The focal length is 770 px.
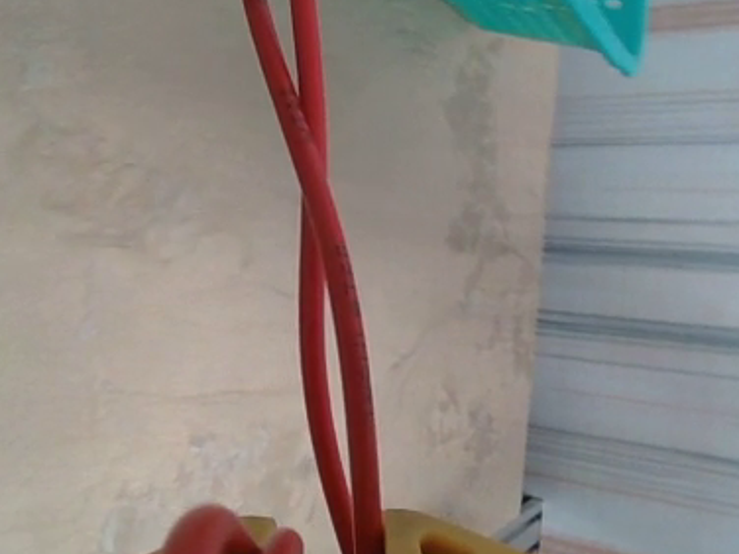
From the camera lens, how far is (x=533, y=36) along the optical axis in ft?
1.669

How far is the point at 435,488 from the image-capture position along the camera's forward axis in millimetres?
538

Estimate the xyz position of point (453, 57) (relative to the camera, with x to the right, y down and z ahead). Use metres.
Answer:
(0.055, -0.145, 0.511)

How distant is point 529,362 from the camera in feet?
2.321

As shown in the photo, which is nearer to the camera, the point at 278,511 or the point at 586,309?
the point at 278,511

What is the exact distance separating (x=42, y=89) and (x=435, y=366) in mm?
344

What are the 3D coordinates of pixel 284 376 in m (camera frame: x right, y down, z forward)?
(-0.041, 0.047, 0.366)

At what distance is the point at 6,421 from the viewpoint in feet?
0.765

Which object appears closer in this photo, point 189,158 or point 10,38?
point 10,38

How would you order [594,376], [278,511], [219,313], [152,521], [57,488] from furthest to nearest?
[594,376], [278,511], [219,313], [152,521], [57,488]

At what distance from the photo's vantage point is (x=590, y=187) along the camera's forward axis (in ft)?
2.527

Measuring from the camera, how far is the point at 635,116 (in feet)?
2.473

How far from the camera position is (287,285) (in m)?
0.363

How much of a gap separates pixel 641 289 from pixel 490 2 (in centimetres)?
38.2

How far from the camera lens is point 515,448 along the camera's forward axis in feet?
2.265

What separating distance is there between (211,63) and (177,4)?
0.091ft

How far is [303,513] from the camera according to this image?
392 millimetres

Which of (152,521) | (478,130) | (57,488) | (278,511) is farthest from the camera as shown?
(478,130)

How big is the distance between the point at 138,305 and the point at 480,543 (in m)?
0.220

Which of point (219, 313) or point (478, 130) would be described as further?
point (478, 130)

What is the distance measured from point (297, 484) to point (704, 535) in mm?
489

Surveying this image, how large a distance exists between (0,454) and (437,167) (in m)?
0.338

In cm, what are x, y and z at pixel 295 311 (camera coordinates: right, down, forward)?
(-3.6, 1.7, 37.0)
